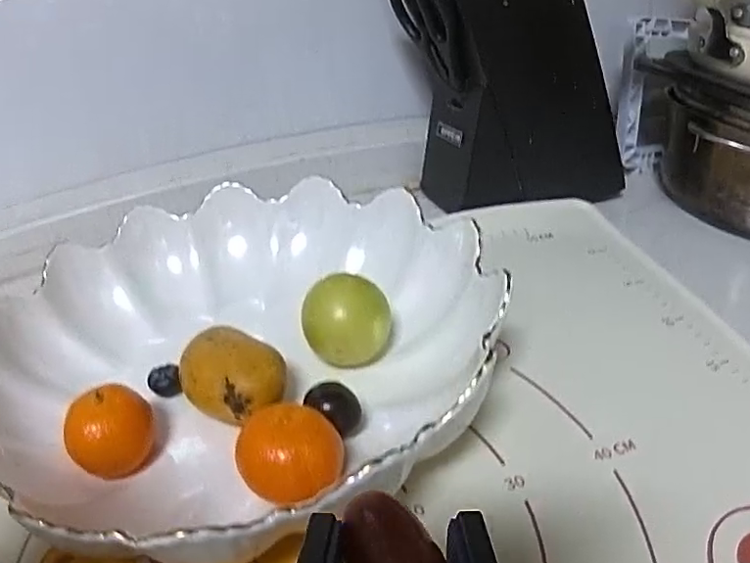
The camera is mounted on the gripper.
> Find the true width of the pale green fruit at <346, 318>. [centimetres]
Around 4.9 centimetres, I'd say.
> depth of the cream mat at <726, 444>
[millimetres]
The cream mat at <726, 444> sits about 283 millimetres away.
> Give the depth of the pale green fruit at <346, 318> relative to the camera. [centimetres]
Close to 30.8 centimetres.
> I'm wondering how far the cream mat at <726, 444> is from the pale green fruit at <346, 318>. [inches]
Best guess: 8.4 inches.
